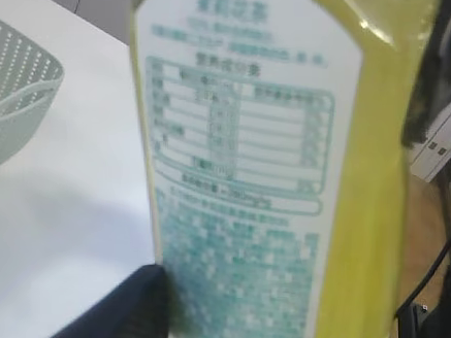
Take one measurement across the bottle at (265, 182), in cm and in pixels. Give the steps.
True size ≈ 5.4 cm
Endpoints: (149, 182), (406, 182)
Apparent size = 406 - 149 = 257 px
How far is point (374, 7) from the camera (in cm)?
8.2
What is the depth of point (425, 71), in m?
0.095
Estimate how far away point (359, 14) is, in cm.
8.0
